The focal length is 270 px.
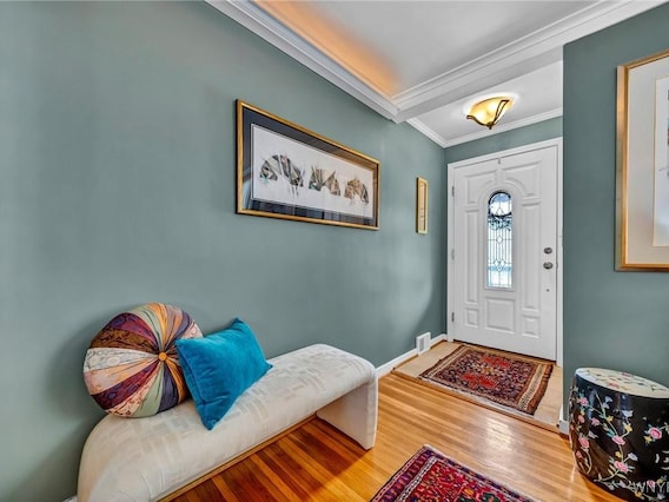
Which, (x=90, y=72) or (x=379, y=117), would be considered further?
(x=379, y=117)

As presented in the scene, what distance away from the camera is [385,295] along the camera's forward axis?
104 inches

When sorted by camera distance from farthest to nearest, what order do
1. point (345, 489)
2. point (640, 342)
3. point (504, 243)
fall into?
point (504, 243) → point (640, 342) → point (345, 489)

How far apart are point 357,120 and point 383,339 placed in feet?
6.66

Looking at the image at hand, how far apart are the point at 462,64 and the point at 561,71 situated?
862 millimetres

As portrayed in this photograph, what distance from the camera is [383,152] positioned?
8.62 feet

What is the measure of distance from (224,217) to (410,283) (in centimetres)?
217

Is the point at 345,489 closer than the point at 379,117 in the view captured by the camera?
Yes

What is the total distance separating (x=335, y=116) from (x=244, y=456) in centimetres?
238

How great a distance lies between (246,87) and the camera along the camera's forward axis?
62.9 inches

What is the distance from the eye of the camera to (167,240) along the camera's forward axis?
1.30 metres

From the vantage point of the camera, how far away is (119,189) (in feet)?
3.81

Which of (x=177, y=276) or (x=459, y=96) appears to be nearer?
(x=177, y=276)

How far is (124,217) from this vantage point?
1172mm

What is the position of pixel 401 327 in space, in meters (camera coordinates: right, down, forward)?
(0.69, 0.80, 2.83)

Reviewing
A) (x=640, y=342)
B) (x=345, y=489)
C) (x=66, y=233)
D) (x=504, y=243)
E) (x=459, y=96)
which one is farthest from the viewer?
(x=504, y=243)

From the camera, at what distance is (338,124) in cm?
216

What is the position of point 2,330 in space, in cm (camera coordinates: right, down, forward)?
(-120, 29, 93)

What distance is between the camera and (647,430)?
1.26 meters

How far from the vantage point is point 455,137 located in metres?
3.46

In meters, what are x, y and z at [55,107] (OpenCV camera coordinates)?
(-1.10, -0.56, 1.02)

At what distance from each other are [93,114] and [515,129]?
377 cm

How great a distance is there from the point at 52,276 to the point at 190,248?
20.3 inches
